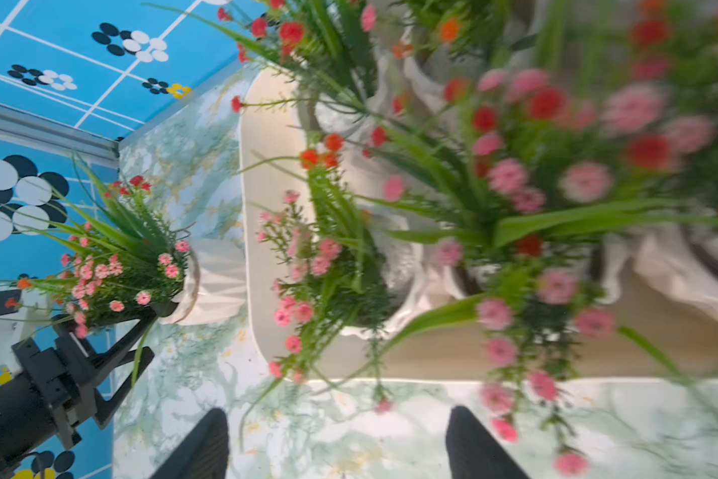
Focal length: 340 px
side offset the white pot near (210, 298): left 4.9 in
the white pot near (210, 298) depth value: 13.9 in
